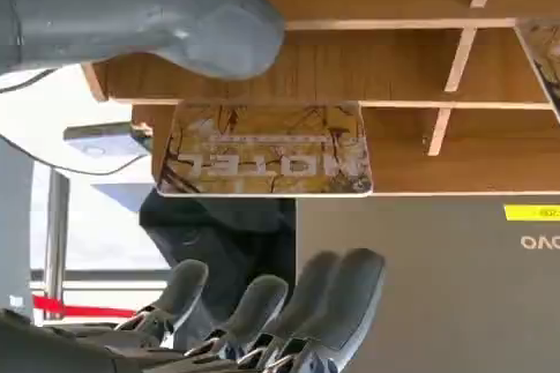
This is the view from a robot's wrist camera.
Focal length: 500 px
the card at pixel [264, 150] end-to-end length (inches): 2.1
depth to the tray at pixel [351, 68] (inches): 5.9
